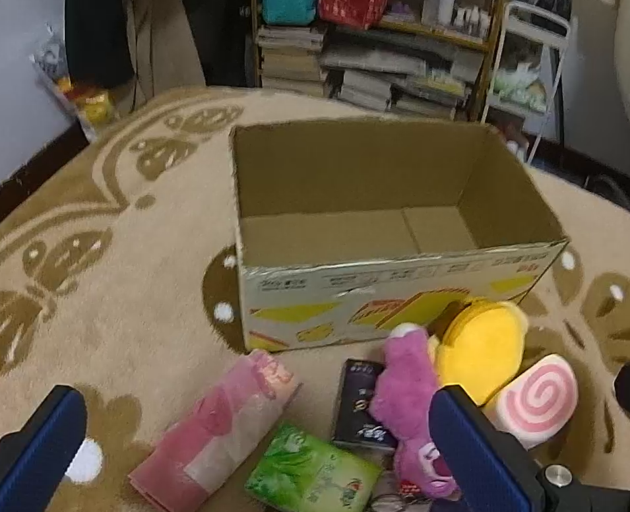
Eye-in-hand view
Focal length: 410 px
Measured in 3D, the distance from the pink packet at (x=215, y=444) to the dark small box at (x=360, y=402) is 10.3 centimeters.
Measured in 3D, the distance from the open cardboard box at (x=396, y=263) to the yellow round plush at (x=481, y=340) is 10.2 centimeters.
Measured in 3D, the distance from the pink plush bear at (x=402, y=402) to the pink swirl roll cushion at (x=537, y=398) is 11.2 centimeters.
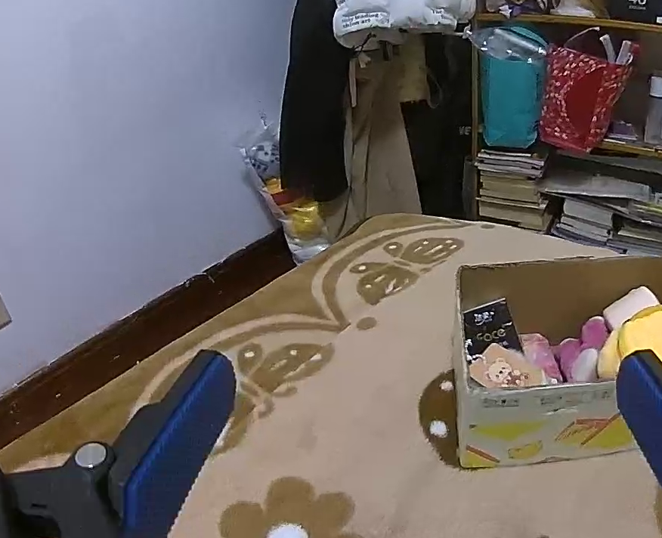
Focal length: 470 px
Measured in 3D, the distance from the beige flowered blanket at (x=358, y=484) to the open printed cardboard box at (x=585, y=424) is 18.7 centimeters.
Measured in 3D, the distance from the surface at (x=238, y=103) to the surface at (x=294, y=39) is 26.1 centimeters.
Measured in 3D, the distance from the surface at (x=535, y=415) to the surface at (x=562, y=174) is 107.1 centimeters.
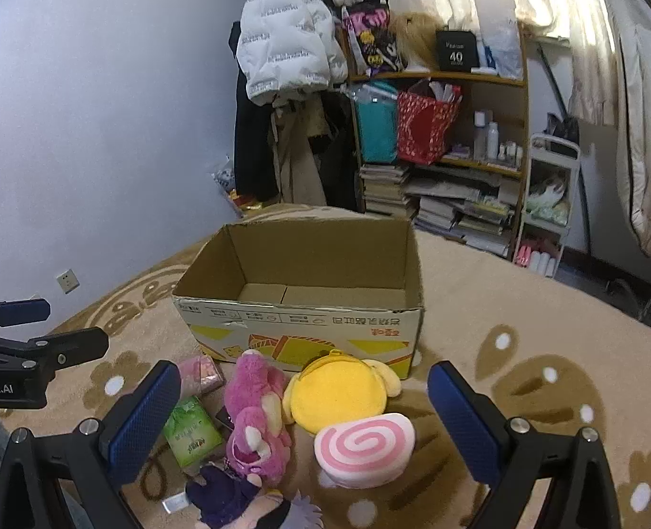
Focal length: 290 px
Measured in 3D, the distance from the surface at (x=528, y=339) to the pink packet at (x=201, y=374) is 40.4 centimeters.
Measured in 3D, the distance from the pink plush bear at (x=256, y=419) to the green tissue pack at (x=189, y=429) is 9.0 centimeters.
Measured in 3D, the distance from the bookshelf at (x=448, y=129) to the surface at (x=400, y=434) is 101.6 centimeters.
